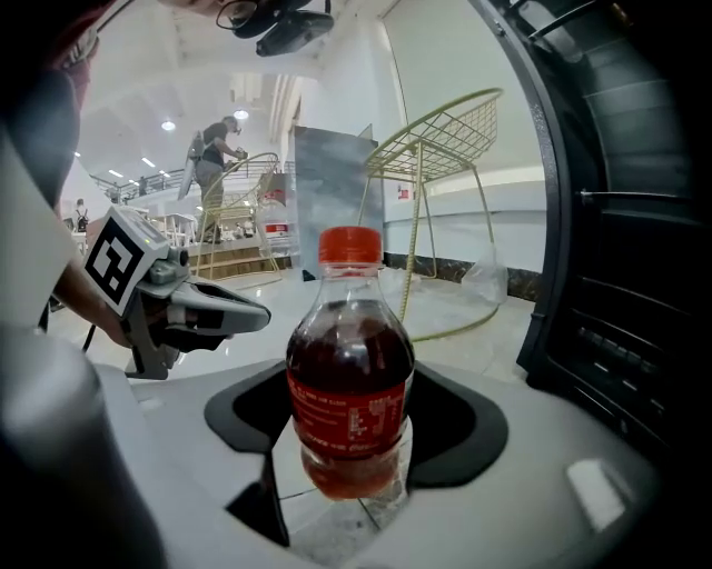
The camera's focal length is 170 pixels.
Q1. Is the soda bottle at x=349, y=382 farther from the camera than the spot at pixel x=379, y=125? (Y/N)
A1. N

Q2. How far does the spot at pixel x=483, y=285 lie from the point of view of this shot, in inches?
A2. 16.3 inches

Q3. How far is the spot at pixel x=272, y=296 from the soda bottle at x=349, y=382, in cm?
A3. 65.3 centimetres

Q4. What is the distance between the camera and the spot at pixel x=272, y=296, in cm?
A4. 63.3 centimetres

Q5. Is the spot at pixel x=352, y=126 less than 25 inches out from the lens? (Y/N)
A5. N

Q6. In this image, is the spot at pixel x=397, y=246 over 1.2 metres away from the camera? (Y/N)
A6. N

